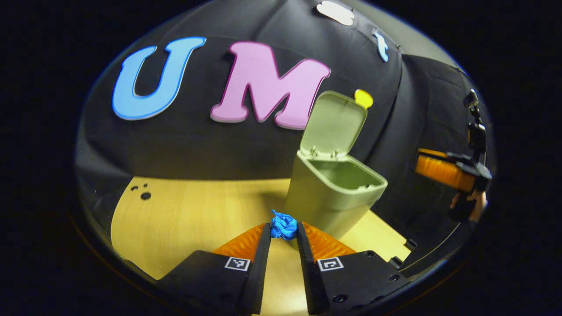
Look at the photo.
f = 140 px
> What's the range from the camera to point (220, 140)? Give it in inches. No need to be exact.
About 17 inches
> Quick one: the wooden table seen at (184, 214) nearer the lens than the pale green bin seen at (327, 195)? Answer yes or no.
No
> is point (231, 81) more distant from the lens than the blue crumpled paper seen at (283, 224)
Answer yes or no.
Yes
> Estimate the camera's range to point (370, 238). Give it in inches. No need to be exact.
About 15 inches
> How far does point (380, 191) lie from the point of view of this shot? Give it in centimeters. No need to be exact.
About 27 centimeters
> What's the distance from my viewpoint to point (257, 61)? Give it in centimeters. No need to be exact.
About 29 centimeters
